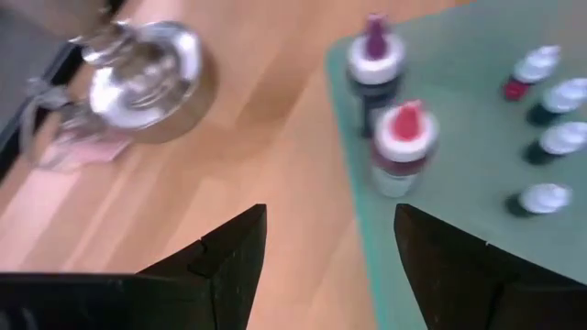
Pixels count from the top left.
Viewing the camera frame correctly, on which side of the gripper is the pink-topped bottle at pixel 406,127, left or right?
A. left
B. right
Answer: B. right
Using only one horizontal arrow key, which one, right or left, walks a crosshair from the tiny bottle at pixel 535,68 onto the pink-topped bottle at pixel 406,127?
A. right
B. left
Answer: B. left
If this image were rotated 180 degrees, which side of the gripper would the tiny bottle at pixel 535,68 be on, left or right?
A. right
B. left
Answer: B. left
